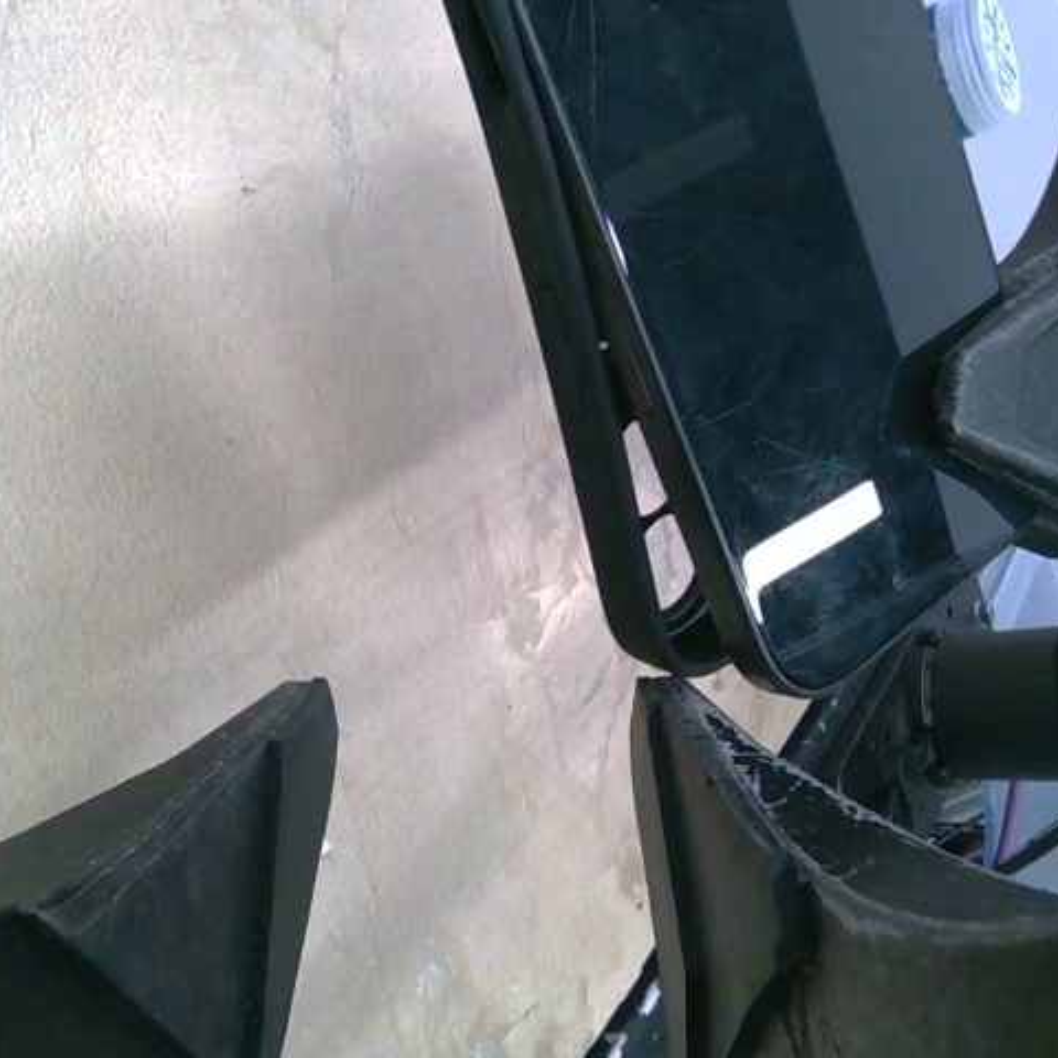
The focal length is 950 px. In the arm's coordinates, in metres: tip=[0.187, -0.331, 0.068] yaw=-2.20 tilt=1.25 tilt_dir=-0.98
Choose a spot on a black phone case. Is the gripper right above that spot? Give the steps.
Black phone case: pixel (620, 497)
Going straight down, the gripper lands at: (272, 719)
Gap right in the picture ≈ -0.013 m (measured parallel to the ground, though from here the point appears right of the landing spot)
Gap up in the picture ≈ 0.021 m
Picture right, in the arm's axes = (cos(yaw), sin(yaw)) = (cos(-2.20), sin(-2.20)) = (-0.589, -0.808)
Picture up, in the arm's axes = (-sin(yaw), cos(yaw)) = (0.808, -0.589)
Move = gap right × picture right + gap up × picture up = -0.013 × (-0.589, -0.808) + 0.021 × (0.808, -0.589) = (0.025, -0.002) m
New position = tip + move = (0.187, -0.331) + (0.025, -0.002) = (0.212, -0.333) m
Distance to move = √(0.025² + (-0.002)²) = 0.025 m
Lined up (within 0.02 m)? 0.025 ≥ 0.02, so no
